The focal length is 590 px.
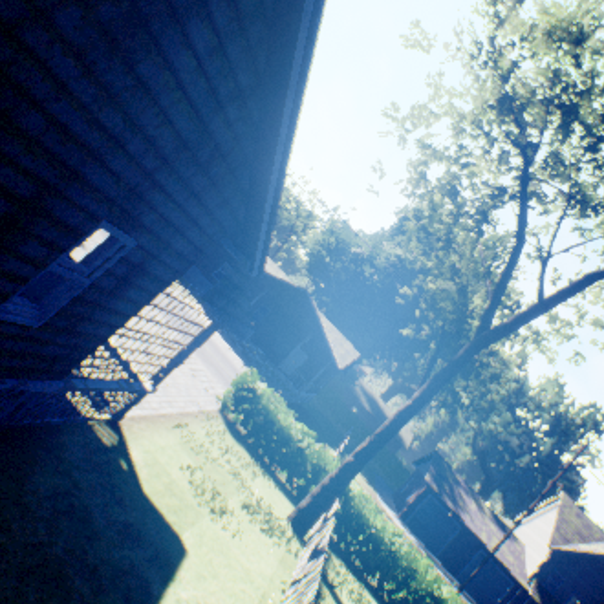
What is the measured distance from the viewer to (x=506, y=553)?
154 ft

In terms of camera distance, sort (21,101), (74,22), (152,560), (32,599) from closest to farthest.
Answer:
(74,22)
(21,101)
(32,599)
(152,560)

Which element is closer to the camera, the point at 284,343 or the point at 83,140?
the point at 83,140

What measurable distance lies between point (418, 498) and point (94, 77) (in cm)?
4756

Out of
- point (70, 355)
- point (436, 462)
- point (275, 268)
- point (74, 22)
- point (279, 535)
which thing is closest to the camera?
point (74, 22)

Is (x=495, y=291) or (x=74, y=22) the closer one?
(x=74, y=22)

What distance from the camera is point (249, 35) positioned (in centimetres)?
603

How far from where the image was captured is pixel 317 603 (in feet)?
52.3

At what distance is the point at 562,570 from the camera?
4601 cm

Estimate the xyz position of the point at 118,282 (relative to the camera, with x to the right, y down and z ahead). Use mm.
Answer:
(-2518, -335, 8607)

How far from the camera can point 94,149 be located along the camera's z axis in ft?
19.2

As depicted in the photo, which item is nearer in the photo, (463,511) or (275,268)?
(463,511)

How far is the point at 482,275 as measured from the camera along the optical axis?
21124mm

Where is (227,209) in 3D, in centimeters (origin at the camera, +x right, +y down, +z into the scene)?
(-112, -149, 924)

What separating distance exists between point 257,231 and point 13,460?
4907 mm

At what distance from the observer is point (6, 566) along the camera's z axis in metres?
7.86

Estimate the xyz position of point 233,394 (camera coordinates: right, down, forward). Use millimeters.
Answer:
(-2549, 3457, 24268)

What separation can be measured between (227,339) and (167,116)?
127ft

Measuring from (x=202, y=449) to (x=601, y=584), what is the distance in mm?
41516

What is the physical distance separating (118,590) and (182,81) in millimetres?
7279

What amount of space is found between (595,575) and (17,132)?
52670mm

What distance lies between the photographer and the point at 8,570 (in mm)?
7834

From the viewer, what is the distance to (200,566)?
12131 millimetres
